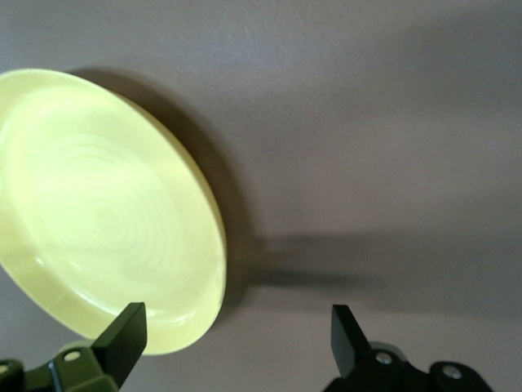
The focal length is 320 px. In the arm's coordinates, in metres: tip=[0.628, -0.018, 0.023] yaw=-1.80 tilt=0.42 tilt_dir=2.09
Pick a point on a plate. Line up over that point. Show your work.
Plate: at (98, 220)
Spot straight below the gripper: (256, 285)
Offset right in the picture ≈ -0.101 m
Offset up in the picture ≈ 0.031 m
Picture right, in the arm's axes = (cos(yaw), sin(yaw)) = (cos(-1.80), sin(-1.80)) = (-0.227, -0.974)
Picture up, in the arm's axes = (-sin(yaw), cos(yaw)) = (0.974, -0.227)
Move = offset right × picture right + offset up × picture up = -0.101 × (-0.227, -0.974) + 0.031 × (0.974, -0.227) = (0.053, 0.091) m
Target = tip + move = (0.628, -0.018) + (0.053, 0.091) = (0.681, 0.073) m
Length of the move = √(0.053² + 0.091²) = 0.105 m
Lined up before moving (within 0.02 m)? 0.105 ≥ 0.02, so no
